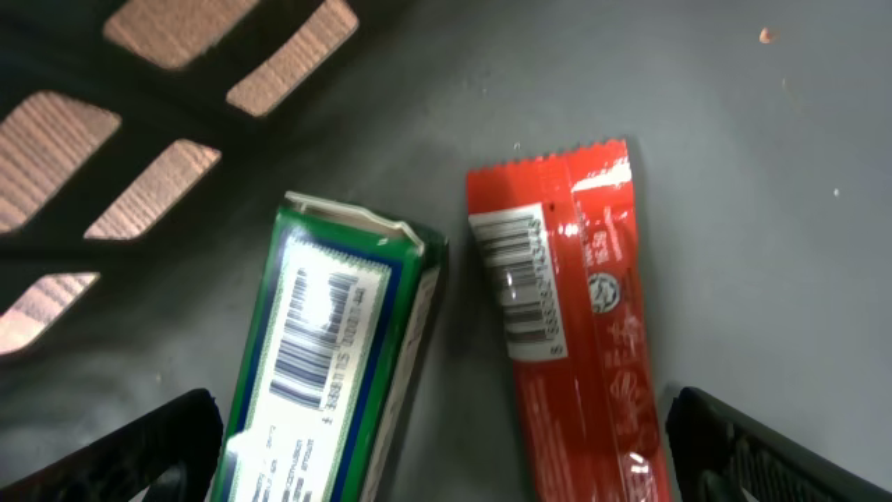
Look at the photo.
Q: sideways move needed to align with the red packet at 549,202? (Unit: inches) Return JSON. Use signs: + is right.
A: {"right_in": 1}
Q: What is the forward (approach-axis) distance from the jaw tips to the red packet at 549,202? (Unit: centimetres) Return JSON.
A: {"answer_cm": 2}
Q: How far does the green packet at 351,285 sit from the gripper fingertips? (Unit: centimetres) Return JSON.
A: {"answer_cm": 4}
